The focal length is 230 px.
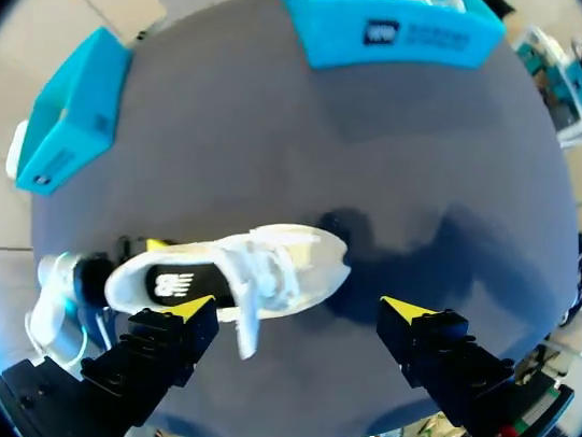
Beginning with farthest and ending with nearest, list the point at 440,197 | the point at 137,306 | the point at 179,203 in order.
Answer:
the point at 179,203, the point at 440,197, the point at 137,306

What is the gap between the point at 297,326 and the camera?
0.917ft

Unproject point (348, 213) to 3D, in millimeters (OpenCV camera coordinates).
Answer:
(73, -6, 284)

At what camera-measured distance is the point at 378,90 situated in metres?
0.290

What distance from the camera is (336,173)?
0.288m

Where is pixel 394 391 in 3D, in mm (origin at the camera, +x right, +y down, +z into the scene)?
(161, 276, 255)

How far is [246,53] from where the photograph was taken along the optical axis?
1.042 feet

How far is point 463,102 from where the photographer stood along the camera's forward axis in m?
0.275

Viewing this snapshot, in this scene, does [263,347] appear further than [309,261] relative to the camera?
Yes

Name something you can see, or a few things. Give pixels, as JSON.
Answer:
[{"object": "shoe", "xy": [230, 275]}]

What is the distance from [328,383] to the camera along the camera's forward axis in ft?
0.876

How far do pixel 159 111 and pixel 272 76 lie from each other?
0.211 m

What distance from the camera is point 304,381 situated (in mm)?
271

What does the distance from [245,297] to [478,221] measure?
0.343 m

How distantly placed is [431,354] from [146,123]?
471 millimetres

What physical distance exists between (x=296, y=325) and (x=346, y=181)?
0.665 ft

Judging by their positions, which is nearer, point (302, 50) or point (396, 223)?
point (396, 223)

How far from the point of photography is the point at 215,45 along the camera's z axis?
0.328 metres
